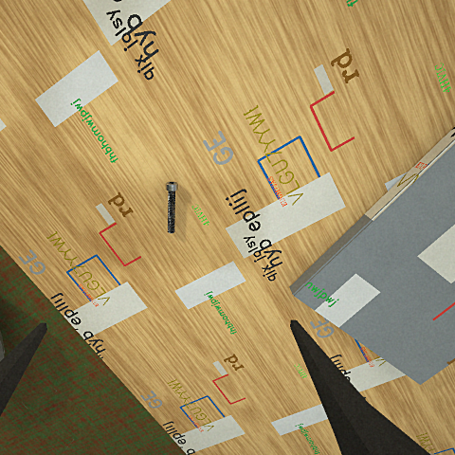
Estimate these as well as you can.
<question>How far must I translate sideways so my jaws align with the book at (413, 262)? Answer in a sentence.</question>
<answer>Seen from the wrist camera, the book at (413, 262) is offset from the fingertips by 15.0 centimetres right.</answer>
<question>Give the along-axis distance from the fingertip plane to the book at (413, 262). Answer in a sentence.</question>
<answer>The fingertips would come level with the book at (413, 262) after a forward move of 6.9 centimetres.</answer>
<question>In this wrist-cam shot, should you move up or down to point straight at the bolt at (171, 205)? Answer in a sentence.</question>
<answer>In the wrist camera frame, the gripper points at the bolt at (171, 205) by going up.</answer>
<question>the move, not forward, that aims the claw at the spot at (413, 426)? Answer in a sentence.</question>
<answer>The end effector points straight at the spot at (413, 426) after shifting 19.6 centimetres right and 15.8 centimetres down.</answer>
